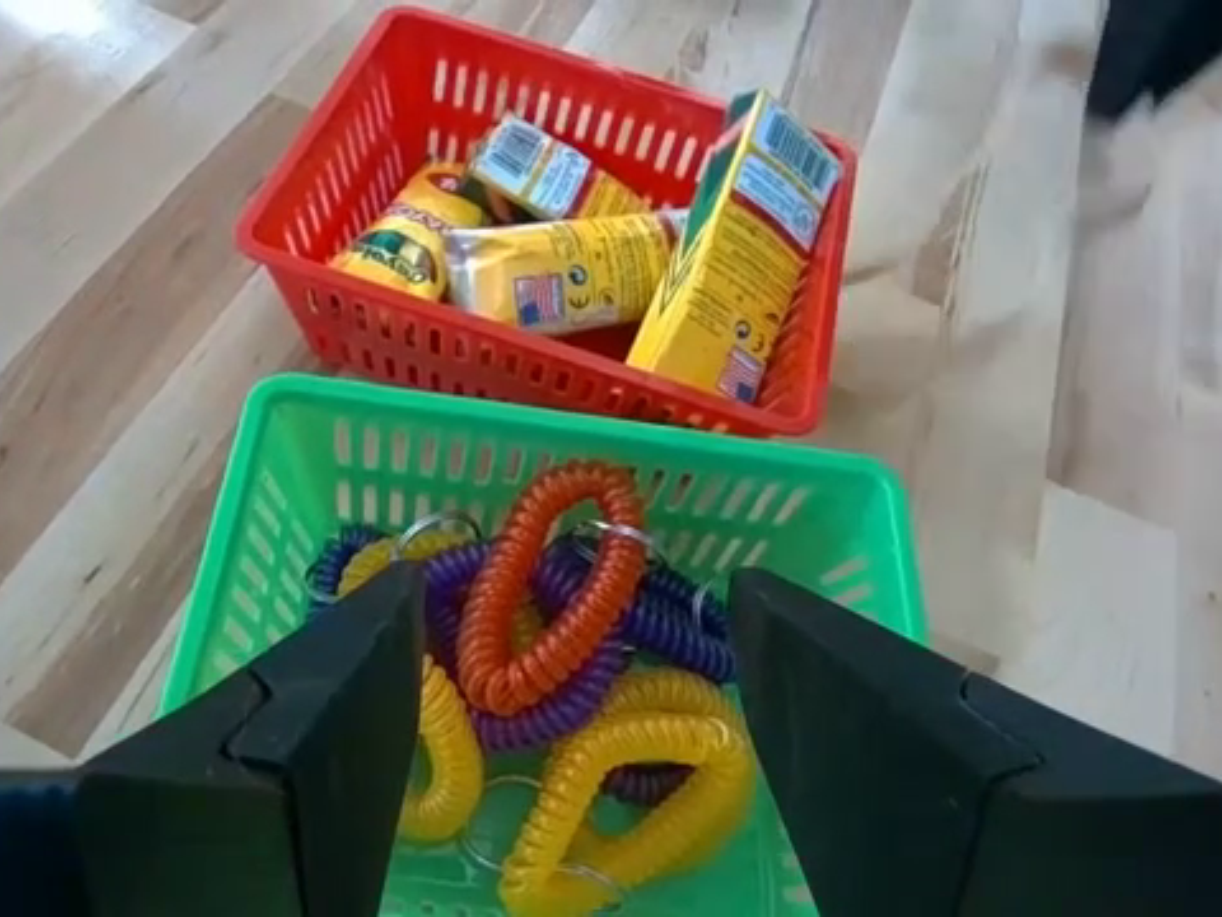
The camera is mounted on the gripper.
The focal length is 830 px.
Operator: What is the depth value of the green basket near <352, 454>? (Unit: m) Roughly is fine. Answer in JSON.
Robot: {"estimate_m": 0.20}
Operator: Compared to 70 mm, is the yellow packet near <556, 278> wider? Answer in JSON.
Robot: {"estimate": false}
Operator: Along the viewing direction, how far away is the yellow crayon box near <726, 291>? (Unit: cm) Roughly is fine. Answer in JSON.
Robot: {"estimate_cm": 22}
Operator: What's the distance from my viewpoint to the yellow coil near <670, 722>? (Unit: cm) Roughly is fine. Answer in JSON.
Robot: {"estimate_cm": 18}
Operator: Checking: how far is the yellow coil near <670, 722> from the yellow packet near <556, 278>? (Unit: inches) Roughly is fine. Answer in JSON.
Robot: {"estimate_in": 5}
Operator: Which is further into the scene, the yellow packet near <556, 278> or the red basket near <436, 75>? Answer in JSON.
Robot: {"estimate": "red basket"}
